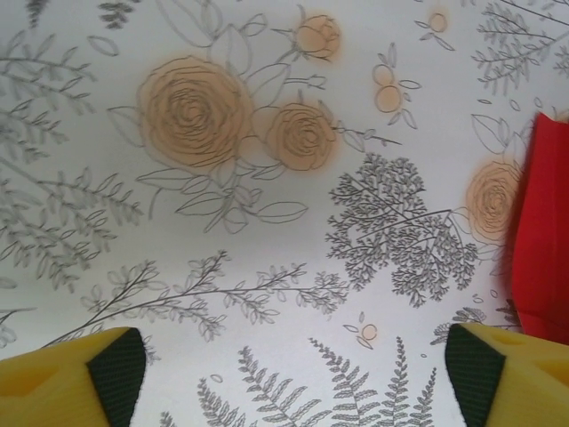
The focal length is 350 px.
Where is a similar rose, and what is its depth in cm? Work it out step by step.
Location: (491, 195)
Edge pixels: (481, 236), (499, 163)
Span in pixels = √((499 − 481)² + (236 − 163)²) = 75 px
Actual span ≈ 3.7 cm
Depth = focal length × actual span ÷ span in pixels = 350 × 3.7 ÷ 75 = 17.3 cm
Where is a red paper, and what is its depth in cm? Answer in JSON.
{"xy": [540, 266], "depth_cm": 17.9}
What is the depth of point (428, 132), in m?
0.155
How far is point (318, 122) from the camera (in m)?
0.139
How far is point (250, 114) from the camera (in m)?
0.131
